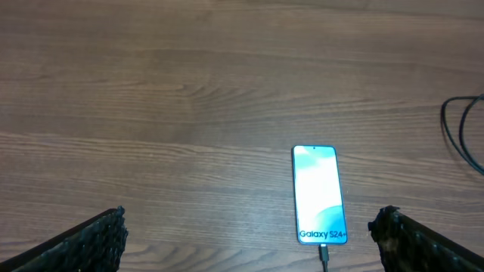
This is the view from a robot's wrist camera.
Compute the norm of the vector from the charger at [324, 255] to the phone at [319, 192]. Roughly is fine. Spell it out.
nine centimetres

What would the phone at [319, 192] measure tip to tip? Roughly is fine. Spell it out.
fifteen centimetres

Set the gripper width for the phone at [319, 192]: how wide is it? Roughly is fine. Spell it out.
eight centimetres

Work out how far the phone at [319, 192] is from the camera's viewpoint. Roughly is fine. Spell it out.
forty centimetres

